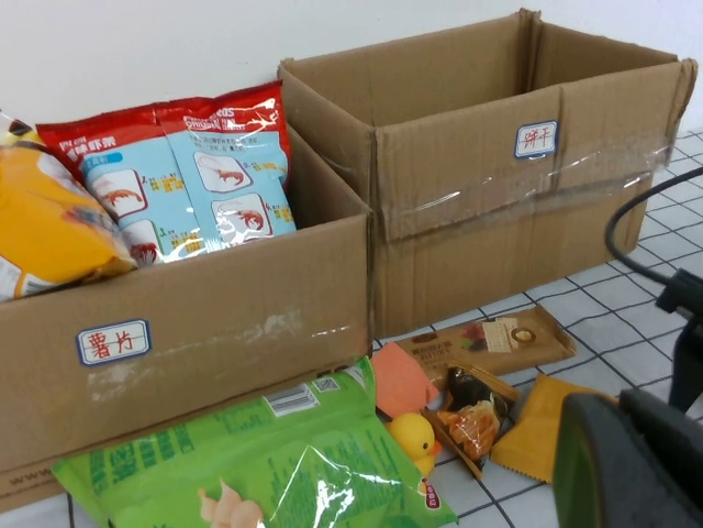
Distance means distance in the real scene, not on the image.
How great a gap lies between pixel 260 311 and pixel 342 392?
71mm

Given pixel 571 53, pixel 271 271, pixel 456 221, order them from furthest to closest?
pixel 571 53 > pixel 456 221 > pixel 271 271

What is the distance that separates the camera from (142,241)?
0.409 metres

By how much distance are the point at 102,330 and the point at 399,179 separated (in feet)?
0.694

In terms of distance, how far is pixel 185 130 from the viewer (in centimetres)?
44.1

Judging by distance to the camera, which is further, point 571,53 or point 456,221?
point 571,53

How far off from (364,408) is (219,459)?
0.293 ft

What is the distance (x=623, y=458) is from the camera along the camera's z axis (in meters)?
0.086

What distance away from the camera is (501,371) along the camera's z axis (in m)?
0.494

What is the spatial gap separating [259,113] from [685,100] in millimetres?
343

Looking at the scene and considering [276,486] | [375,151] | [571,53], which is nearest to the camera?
[276,486]

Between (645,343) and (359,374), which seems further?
(645,343)

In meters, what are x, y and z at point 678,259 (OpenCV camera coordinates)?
(0.308, -0.013, 0.625)

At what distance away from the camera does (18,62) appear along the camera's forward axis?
1.629 ft

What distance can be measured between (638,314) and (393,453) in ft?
0.949

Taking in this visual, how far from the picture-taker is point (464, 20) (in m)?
0.642

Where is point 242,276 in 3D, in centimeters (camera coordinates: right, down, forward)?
(-6.2, 0.2, 38.7)

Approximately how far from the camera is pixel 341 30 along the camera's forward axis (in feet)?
1.943

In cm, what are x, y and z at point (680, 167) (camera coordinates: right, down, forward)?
(38.8, -12.2, 78.1)

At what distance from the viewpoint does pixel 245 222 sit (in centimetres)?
42.8

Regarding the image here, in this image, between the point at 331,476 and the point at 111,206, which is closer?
the point at 331,476

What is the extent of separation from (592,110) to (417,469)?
29.6cm

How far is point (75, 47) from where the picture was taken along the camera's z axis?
508 millimetres
